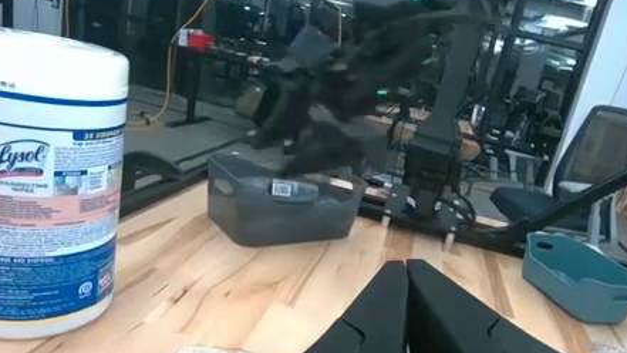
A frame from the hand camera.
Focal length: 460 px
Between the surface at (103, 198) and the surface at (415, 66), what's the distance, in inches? 12.0 in.
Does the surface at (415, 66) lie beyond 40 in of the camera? No.
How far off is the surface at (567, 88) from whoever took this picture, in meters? 3.508 m.
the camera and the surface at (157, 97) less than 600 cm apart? Yes.
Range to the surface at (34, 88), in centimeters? 31.6 cm.
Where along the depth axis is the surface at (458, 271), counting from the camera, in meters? 0.627 m.
